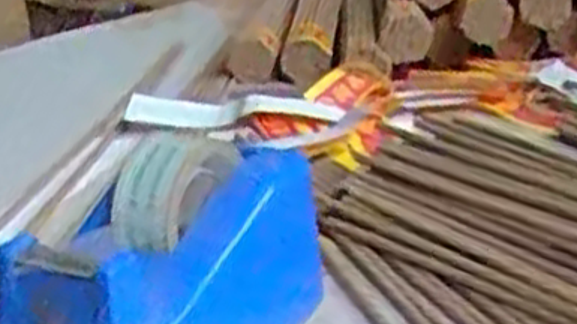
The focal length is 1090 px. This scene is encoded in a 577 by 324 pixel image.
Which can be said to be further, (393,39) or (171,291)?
(393,39)

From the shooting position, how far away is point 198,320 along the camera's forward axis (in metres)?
0.293

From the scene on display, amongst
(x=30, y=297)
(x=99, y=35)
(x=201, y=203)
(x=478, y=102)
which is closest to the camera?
(x=30, y=297)

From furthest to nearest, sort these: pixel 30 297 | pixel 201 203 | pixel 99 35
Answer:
pixel 99 35 → pixel 201 203 → pixel 30 297

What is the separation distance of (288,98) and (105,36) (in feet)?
0.840

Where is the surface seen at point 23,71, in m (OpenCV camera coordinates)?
(-0.180, -0.061, 0.751)

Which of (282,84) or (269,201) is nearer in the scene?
(269,201)

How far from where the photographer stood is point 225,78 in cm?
57.2

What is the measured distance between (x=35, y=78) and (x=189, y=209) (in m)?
0.471

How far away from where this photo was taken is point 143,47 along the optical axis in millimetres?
737

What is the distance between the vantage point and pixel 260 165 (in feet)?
1.046

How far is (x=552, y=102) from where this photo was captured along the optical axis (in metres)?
0.508

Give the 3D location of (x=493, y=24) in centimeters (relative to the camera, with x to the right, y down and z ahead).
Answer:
(10.2, -6.8, 54.1)

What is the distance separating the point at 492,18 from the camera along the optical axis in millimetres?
545

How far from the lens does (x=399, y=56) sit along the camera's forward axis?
0.548m

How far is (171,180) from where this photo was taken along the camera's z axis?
310mm

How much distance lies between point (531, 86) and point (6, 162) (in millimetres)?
381

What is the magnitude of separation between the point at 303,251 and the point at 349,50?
0.807 ft

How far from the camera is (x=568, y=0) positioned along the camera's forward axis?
548mm

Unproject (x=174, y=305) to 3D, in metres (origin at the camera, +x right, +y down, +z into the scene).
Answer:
(-0.030, 0.037, 0.283)

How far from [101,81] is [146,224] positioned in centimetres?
44.9

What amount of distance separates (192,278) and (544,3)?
331 millimetres

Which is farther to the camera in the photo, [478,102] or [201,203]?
[478,102]
